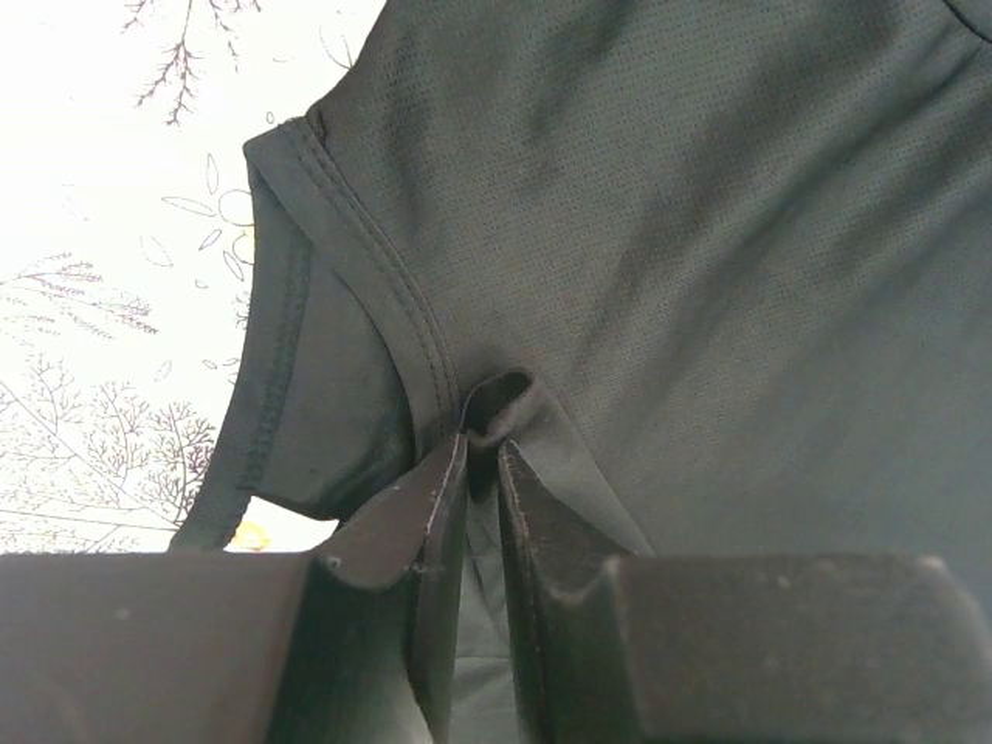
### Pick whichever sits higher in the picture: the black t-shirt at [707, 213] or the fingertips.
the black t-shirt at [707, 213]

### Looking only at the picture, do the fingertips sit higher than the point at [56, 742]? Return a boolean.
true

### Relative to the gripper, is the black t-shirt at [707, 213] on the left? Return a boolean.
false

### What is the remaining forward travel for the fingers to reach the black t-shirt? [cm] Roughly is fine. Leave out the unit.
5

